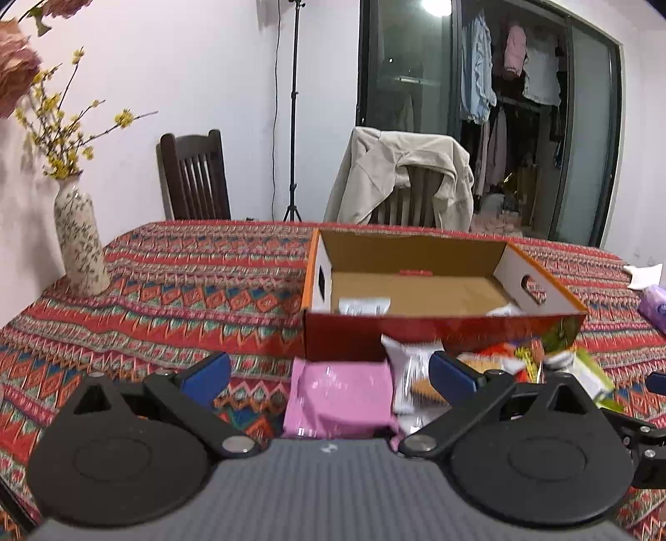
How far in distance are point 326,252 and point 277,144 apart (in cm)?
145.4

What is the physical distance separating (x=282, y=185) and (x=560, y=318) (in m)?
1.746

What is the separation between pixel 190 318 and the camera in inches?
14.27

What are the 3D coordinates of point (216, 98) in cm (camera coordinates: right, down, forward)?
(-44.9, -70.6, 102.1)

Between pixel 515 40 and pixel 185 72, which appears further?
pixel 515 40

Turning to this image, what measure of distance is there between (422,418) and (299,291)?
10.74 inches

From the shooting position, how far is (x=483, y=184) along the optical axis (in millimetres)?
2983

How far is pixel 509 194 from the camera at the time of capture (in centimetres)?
344.7

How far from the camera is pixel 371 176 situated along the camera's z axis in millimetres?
1160

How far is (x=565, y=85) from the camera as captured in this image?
6.506 ft

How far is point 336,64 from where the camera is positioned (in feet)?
5.166

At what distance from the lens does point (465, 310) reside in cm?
40.4

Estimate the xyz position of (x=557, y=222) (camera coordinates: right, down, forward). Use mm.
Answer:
(1901, -454, 2076)

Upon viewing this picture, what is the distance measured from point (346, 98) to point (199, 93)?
3.539ft

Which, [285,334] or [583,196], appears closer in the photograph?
[285,334]

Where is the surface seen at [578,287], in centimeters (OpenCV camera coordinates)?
(49.6, 2.1, 47.5)

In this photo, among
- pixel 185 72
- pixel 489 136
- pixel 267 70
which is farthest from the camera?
pixel 489 136

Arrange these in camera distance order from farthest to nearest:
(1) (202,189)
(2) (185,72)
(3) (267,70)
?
1. (3) (267,70)
2. (1) (202,189)
3. (2) (185,72)

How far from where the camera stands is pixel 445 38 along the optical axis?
1543 mm

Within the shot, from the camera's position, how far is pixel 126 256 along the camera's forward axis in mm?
509

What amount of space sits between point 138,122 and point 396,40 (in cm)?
180.5

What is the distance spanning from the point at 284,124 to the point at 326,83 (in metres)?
0.366
